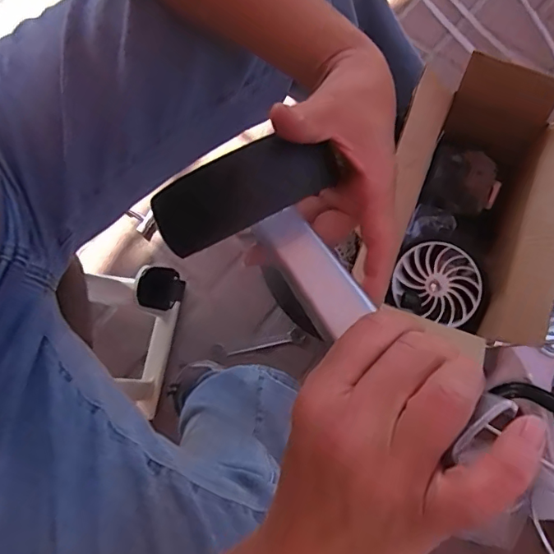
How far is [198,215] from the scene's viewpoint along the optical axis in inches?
10.96

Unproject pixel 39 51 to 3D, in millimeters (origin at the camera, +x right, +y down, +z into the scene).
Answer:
(-188, -182, 406)

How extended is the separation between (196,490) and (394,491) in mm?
227

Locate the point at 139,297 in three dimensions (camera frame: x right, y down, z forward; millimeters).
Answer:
(-176, 23, 683)

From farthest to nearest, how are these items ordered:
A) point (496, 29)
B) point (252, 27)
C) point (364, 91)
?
point (496, 29)
point (252, 27)
point (364, 91)

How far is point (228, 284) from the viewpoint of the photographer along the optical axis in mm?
809

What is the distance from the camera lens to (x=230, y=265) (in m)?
0.816

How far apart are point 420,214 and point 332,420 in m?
0.415

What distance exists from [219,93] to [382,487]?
0.339 m

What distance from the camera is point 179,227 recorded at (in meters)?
0.286

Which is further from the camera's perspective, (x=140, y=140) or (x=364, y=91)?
(x=140, y=140)

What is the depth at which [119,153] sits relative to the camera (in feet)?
1.424

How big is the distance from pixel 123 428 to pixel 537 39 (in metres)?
0.875

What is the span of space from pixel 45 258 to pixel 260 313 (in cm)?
39.2

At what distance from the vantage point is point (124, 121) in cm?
42.1

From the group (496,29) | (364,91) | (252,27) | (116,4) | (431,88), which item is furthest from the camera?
(496,29)

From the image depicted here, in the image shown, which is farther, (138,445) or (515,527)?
(515,527)

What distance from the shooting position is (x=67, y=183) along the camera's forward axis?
1.437ft

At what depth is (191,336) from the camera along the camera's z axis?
2.569 ft

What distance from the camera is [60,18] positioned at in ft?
1.322

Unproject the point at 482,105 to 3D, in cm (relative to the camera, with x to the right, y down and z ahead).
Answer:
(23.3, -19.4, 51.6)

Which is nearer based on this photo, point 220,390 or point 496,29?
point 220,390

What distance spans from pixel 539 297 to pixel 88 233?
46.2 centimetres
